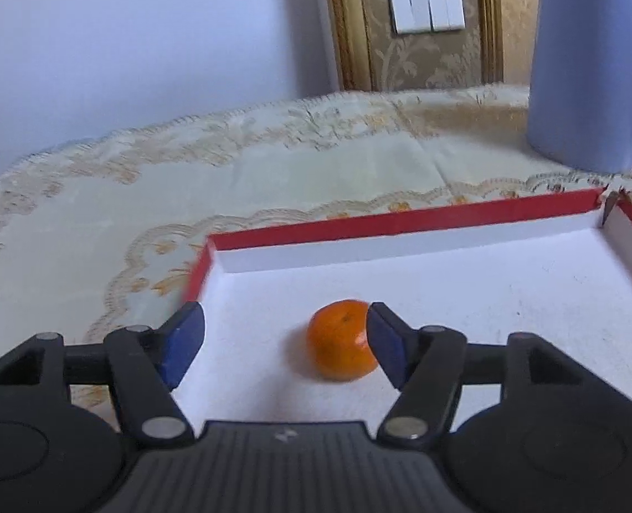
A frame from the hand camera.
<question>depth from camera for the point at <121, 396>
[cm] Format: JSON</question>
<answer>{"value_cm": 6.9}</answer>
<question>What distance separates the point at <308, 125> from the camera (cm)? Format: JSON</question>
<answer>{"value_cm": 50.7}</answer>
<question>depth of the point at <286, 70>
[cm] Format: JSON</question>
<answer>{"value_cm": 84.4}</answer>
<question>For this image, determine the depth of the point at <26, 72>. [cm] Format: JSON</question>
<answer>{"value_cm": 69.6}</answer>
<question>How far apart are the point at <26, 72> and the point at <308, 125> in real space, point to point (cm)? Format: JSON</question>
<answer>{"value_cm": 71.4}</answer>
